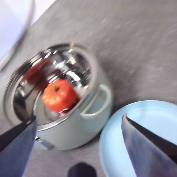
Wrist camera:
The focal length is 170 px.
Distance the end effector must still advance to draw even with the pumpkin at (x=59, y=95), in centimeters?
About 22.4 centimeters, forward only.
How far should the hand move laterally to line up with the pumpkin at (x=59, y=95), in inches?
Probably 1.8 inches left.
